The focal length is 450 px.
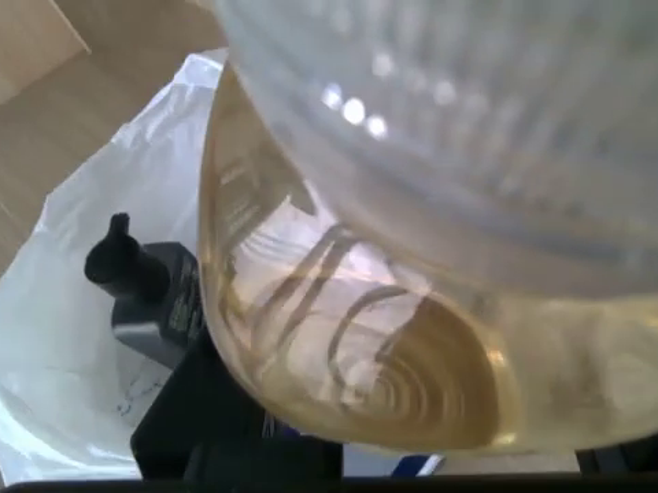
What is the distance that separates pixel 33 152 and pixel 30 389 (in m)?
0.34

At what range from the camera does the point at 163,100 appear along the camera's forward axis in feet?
1.21

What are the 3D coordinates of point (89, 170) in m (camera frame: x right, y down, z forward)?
(-0.197, -0.063, 0.389)

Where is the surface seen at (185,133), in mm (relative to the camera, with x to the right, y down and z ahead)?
(-118, -95, 386)

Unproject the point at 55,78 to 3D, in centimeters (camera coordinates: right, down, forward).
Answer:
(-34.1, -21.1, 59.2)

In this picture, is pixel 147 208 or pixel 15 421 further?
pixel 147 208

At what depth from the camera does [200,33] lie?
0.61 metres

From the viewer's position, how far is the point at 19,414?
0.846 feet

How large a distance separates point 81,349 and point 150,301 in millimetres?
95

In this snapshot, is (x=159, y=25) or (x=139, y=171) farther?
(x=159, y=25)

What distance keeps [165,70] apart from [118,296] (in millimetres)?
397

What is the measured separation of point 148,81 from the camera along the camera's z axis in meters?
0.56

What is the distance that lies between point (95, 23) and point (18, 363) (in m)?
0.47

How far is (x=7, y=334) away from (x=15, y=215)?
22.2 centimetres

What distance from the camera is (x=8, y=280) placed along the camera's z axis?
319 mm

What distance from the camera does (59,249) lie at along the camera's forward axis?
0.35 meters

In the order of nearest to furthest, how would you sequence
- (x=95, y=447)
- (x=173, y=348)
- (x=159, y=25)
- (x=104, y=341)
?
(x=95, y=447) → (x=173, y=348) → (x=104, y=341) → (x=159, y=25)

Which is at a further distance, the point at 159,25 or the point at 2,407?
the point at 159,25

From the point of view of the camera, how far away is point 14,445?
0.874ft

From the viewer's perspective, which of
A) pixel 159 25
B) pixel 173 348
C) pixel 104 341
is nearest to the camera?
pixel 173 348

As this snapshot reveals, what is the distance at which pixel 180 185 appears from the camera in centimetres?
39.5

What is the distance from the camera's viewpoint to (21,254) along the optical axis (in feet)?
1.10

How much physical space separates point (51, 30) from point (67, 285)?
392mm
